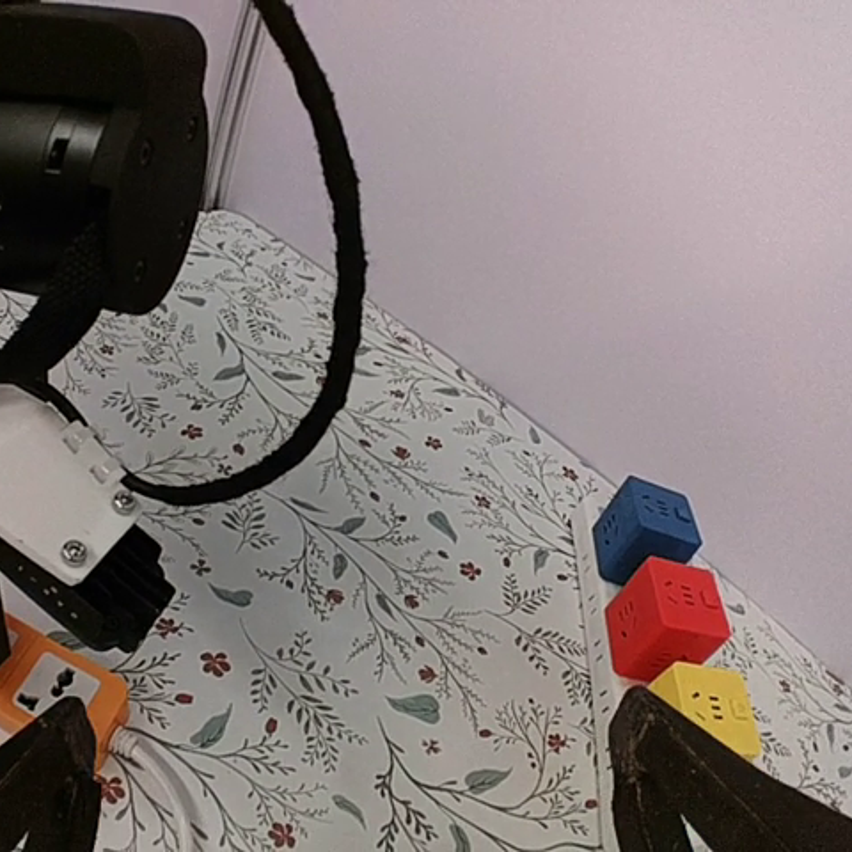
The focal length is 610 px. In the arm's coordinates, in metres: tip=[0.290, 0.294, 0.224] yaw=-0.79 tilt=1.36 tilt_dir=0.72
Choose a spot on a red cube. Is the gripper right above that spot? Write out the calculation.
Red cube: at (668, 620)
Going straight down, the gripper lands: below the image
Gap right in the image ~ 0.236 m
Gap up in the image ~ 0.136 m
Image right, in the arm's axes = (cos(yaw), sin(yaw)) = (cos(-0.79), sin(-0.79)) = (0.704, -0.710)
Image up, in the arm's axes = (-sin(yaw), cos(yaw)) = (0.710, 0.704)
Move = gap right * image right + gap up * image up = 0.236 * (0.704, -0.710) + 0.136 * (0.710, 0.704) = (0.263, -0.072) m
Target = tip + move = (0.290, 0.294) + (0.263, -0.072) = (0.553, 0.222) m
Distance to move = sqrt(0.263**2 + (-0.072)**2) = 0.273 m
Lined up (within 0.02 m)? 0.273 >= 0.02, so no
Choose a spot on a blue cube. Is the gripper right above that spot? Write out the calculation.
Blue cube: at (648, 519)
Going straight down, the gripper lands: below the image
Gap right in the image ~ 0.256 m
Gap up in the image ~ 0.223 m
Image right, in the arm's axes = (cos(yaw), sin(yaw)) = (cos(-0.79), sin(-0.79)) = (0.704, -0.710)
Image up, in the arm's axes = (-sin(yaw), cos(yaw)) = (0.710, 0.704)
Move = gap right * image right + gap up * image up = 0.256 * (0.704, -0.710) + 0.223 * (0.710, 0.704) = (0.339, -0.025) m
Target = tip + move = (0.290, 0.294) + (0.339, -0.025) = (0.629, 0.269) m
Distance to move = sqrt(0.339**2 + (-0.025)**2) = 0.340 m
Lined up (within 0.02 m)? 0.340 >= 0.02, so no
